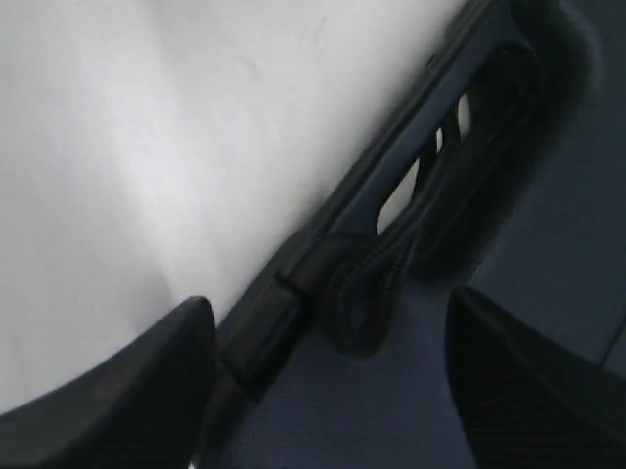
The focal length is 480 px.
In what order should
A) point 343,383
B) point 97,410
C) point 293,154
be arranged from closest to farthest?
point 97,410, point 343,383, point 293,154

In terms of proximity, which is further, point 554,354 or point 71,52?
point 71,52

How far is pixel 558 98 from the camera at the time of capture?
7.15 inches

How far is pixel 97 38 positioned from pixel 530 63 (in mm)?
160

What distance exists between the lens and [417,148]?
173 mm

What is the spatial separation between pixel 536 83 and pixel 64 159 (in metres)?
0.176

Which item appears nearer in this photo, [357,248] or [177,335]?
[177,335]

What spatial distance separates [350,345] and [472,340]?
0.164ft

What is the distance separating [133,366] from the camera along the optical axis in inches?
3.41

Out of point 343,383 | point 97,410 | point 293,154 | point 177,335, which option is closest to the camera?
point 97,410

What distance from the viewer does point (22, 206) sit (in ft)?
0.534

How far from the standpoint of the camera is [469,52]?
0.588ft

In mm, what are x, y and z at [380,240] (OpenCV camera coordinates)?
(22, 8, 158)

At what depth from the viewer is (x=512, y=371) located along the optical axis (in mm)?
89

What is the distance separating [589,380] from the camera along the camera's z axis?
7.9 cm

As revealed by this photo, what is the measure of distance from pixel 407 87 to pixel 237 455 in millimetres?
164

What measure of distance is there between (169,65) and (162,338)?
11.7cm

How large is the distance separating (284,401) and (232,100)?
11.3 centimetres

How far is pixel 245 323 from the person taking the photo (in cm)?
15.2

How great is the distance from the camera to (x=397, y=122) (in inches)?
6.89

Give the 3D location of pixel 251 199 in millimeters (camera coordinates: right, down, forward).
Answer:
(-24, -6, 192)

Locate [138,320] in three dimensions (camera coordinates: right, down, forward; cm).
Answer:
(-6.3, 3.8, 17.7)

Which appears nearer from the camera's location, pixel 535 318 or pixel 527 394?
pixel 527 394
